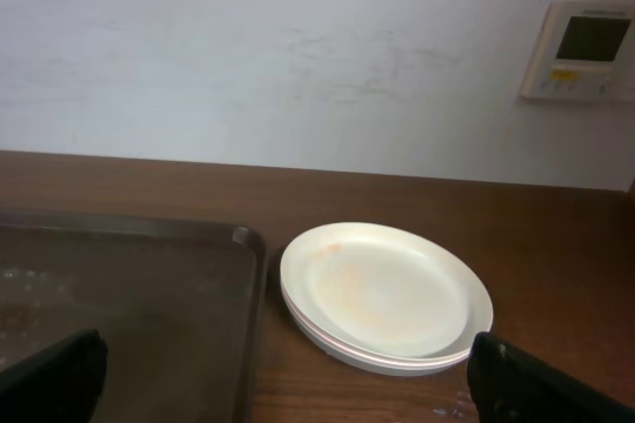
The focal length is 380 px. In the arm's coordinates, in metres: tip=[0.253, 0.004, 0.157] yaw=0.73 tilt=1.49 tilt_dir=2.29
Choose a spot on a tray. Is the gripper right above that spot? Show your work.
Tray: pixel (77, 307)
Where the gripper would land: below the image
Offset right in the image ≈ -0.173 m
Offset up in the image ≈ 0.180 m
Image right, in the arm's axes = (cos(yaw), sin(yaw)) = (cos(0.73), sin(0.73)) = (0.745, 0.667)
Image up, in the arm's axes = (-sin(yaw), cos(yaw)) = (-0.667, 0.745)
Move = offset right · image right + offset up · image up = -0.173 · (0.745, 0.667) + 0.180 · (-0.667, 0.745) = (-0.249, 0.019) m
New position = tip + move = (0.253, 0.004) + (-0.249, 0.019) = (0.004, 0.023) m
Distance to move = √((-0.249)² + 0.019²) = 0.250 m
Lined up (within 0.02 m)? 0.250 ≥ 0.02, so no
